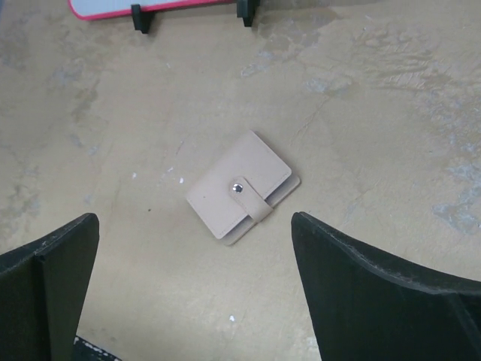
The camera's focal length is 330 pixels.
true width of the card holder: 10.5 cm
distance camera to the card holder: 34.6 cm
